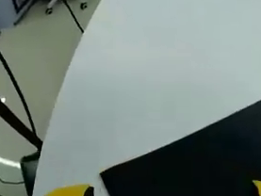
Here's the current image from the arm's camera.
i need the depth for the white table at (x=171, y=4)
Reply in plain English. Answer: Roughly 14.0 inches from the viewpoint.
Please compute the straight-line distance between the white table at (x=171, y=4) and the dark grey sleeve at (x=227, y=154). Reply in plain English. Answer: Somewhere around 11.7 inches.
What's the depth of the dark grey sleeve at (x=227, y=154) in this frame? Reply in plain English. Answer: Approximately 7.5 inches.
Which is farther away in this picture, the spot at (x=141, y=138) or the spot at (x=140, y=10)? Reply in plain English. Answer: The spot at (x=140, y=10), I'd say.
Camera-to-spot at (x=108, y=24) range? Reply in plain English. Answer: That's 12.6 inches.
